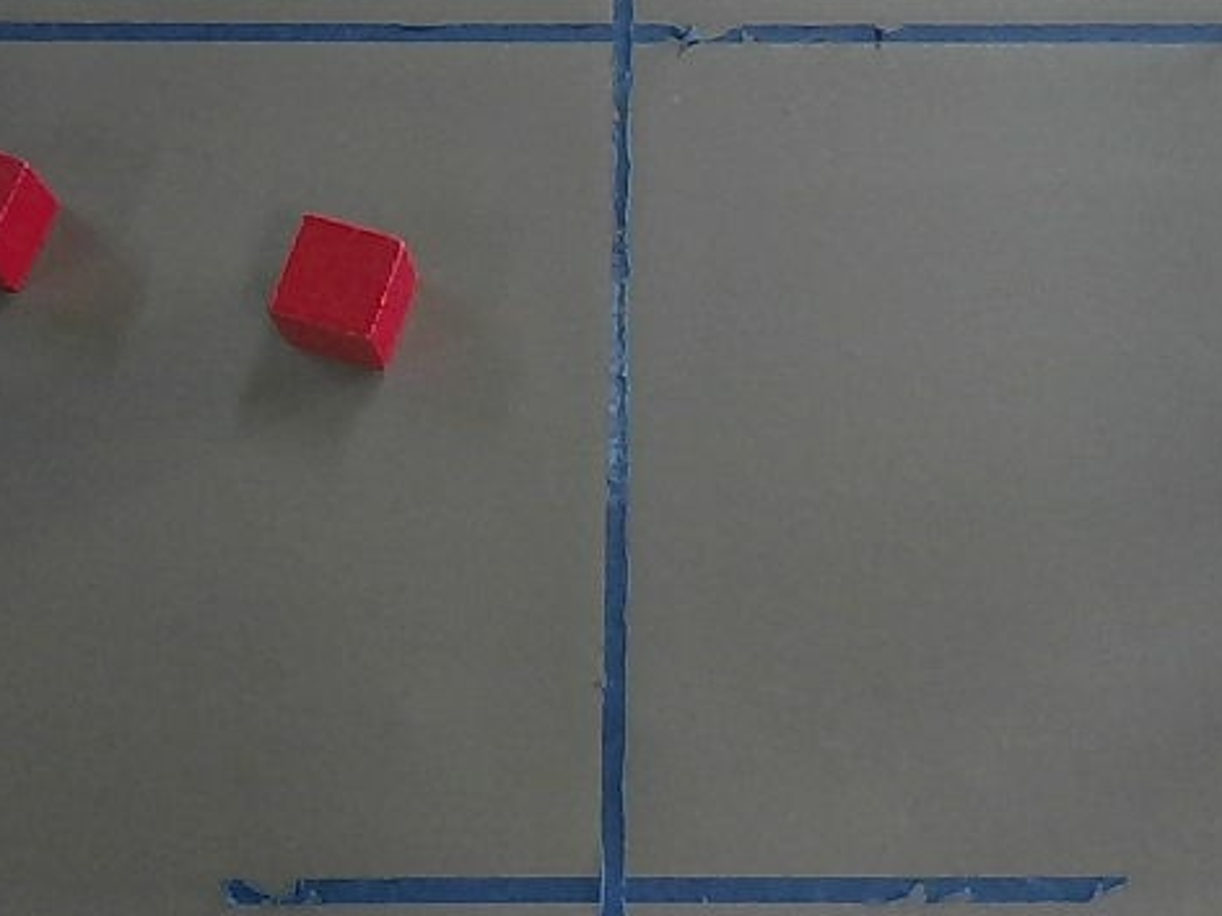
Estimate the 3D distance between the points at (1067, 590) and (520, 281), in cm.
28.5
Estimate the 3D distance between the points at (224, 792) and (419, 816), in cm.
8.3
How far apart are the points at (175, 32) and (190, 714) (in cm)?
33.1
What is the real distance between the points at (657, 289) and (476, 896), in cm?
27.9
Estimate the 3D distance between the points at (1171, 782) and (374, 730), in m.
0.341
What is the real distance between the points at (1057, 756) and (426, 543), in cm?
29.0
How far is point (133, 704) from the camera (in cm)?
78.3
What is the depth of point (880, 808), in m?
0.767
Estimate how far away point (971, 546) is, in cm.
80.9
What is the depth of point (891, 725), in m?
0.785
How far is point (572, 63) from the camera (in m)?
0.892
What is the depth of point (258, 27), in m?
0.900
